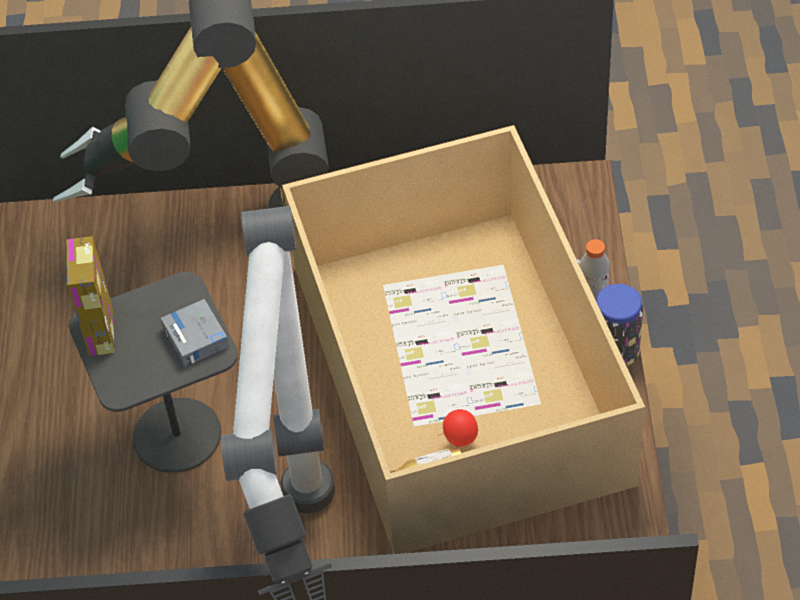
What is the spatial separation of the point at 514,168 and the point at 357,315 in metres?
0.364

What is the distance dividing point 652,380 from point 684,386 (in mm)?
69

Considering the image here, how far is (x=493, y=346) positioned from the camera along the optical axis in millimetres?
3140

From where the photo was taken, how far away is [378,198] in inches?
125.02

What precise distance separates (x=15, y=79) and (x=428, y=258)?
796 millimetres

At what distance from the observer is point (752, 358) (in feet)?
13.428

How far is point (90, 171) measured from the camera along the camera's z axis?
3.089 meters

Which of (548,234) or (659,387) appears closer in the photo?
(548,234)

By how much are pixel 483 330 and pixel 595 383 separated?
237mm

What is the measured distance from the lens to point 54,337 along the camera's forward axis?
320.3 centimetres

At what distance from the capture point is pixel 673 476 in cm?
392.0

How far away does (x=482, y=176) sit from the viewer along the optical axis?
321.1 cm

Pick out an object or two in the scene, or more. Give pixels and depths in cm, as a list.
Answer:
- box (194, 332): 282.4 cm

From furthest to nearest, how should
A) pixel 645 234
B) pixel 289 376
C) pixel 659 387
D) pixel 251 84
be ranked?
pixel 645 234 → pixel 659 387 → pixel 251 84 → pixel 289 376

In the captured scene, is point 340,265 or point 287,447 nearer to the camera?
point 287,447

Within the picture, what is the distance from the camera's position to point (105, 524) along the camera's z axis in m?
2.971

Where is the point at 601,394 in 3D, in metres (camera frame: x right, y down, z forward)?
(0.320, 0.150, 3.001)

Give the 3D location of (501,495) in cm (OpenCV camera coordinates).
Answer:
(15.4, 29.7, 286.4)
